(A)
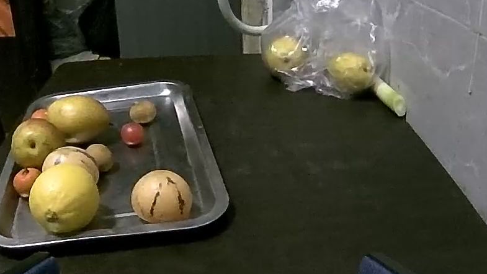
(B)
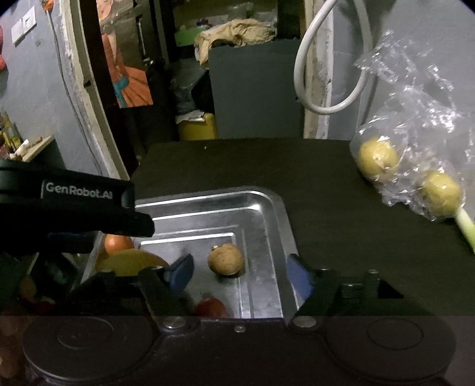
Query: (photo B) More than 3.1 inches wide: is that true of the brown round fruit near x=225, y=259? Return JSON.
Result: {"answer": false}
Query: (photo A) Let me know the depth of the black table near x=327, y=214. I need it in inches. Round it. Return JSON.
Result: {"answer_in": 15}
